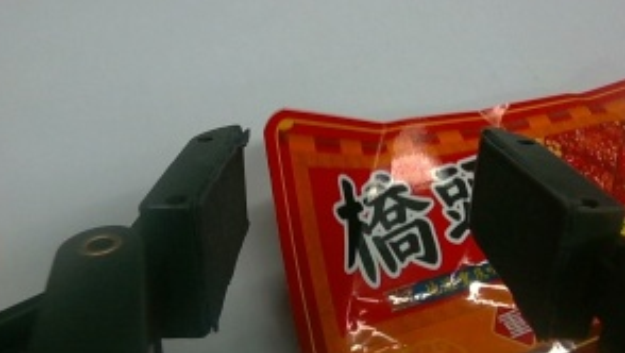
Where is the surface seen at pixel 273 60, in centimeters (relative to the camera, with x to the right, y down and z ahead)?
(-1.5, -4.5, 17.9)

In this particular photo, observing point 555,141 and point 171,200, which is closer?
point 171,200

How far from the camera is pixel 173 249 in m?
0.077

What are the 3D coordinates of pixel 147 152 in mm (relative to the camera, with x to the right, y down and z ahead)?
(-52, -8, 148)

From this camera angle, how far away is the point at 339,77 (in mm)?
180

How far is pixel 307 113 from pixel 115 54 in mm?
80

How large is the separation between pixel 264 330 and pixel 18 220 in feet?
0.247

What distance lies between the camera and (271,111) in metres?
0.166

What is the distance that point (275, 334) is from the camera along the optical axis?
0.403 ft

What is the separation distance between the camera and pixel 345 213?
13.3 cm

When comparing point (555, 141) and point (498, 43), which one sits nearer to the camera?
point (555, 141)

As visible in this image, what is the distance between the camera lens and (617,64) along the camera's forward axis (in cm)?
21.7

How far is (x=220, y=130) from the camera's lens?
106 mm

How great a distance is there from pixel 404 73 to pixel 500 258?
4.31 inches

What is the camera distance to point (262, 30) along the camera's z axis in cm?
18.7

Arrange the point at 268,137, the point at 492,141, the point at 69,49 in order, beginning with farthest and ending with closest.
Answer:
1. the point at 69,49
2. the point at 268,137
3. the point at 492,141

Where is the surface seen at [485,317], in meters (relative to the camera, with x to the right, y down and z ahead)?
(0.047, 0.038, 0.123)

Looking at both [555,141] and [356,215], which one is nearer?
[356,215]

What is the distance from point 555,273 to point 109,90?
145mm

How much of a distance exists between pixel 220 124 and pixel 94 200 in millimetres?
46

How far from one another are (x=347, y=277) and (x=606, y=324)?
0.065 metres

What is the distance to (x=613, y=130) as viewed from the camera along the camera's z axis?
177 millimetres

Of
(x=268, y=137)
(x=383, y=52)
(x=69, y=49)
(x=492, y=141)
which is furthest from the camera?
(x=383, y=52)
